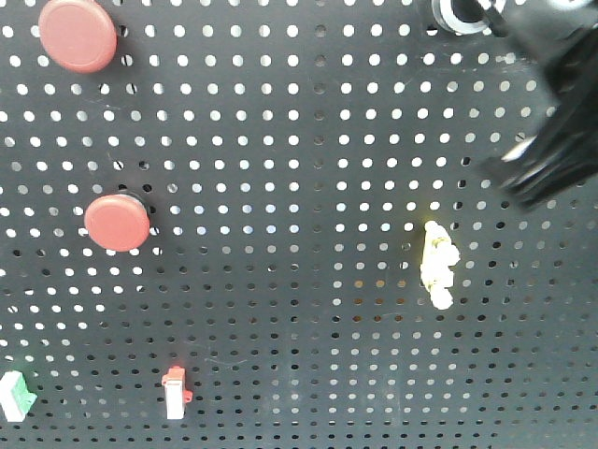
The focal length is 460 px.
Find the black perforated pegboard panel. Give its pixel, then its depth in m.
(210, 235), 0.316 m
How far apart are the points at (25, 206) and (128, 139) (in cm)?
8.6
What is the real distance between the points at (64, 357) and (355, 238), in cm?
24.6
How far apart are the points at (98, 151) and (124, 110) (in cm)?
3.2
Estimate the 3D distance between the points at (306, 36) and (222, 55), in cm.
4.9
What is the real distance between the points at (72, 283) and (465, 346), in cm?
30.2
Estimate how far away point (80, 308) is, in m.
0.340
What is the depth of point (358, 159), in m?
0.293
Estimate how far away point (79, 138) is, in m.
0.284
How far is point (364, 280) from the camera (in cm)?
33.5
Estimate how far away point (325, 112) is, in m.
0.280
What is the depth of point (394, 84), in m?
0.273
